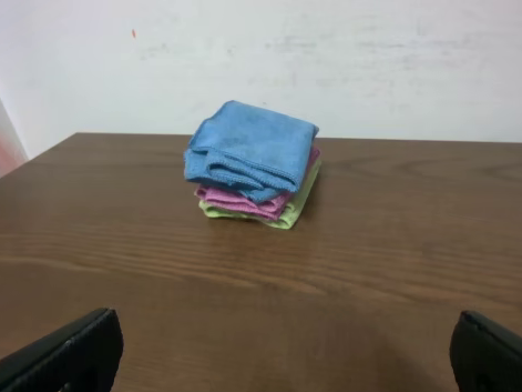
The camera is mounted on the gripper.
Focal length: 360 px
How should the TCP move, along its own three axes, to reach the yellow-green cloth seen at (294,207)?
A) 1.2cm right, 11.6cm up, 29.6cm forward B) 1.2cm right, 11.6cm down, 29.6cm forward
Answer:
B)
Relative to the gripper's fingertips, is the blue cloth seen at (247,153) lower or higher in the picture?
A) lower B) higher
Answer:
B)
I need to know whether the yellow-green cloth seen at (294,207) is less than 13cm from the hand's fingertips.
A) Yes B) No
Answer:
B)
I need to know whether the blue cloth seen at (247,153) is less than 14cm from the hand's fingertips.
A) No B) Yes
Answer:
A)
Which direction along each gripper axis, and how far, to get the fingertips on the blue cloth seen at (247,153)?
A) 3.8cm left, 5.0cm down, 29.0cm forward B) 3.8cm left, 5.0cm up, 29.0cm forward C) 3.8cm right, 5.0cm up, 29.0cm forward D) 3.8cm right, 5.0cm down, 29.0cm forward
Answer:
A)
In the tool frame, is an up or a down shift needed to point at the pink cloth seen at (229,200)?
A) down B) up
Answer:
A)
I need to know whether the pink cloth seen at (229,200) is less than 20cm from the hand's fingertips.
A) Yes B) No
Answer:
B)
